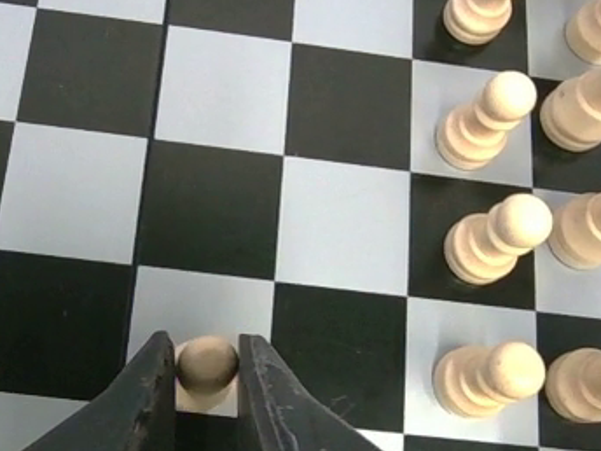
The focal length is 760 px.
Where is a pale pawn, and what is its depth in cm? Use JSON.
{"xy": [474, 128], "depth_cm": 17.7}
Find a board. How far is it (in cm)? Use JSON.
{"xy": [156, 84], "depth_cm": 18.6}
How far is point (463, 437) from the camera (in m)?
0.170
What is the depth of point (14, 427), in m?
0.161
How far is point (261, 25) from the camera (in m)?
0.193
